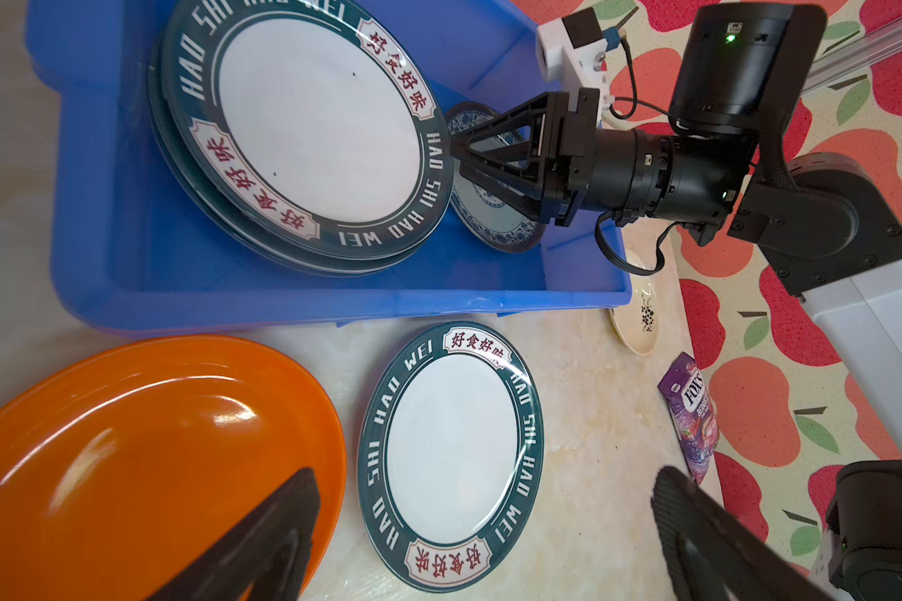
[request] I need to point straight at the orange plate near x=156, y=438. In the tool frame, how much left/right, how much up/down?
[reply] 159 mm left, 50 mm down
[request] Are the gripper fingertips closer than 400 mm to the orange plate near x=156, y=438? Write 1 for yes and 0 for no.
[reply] 1
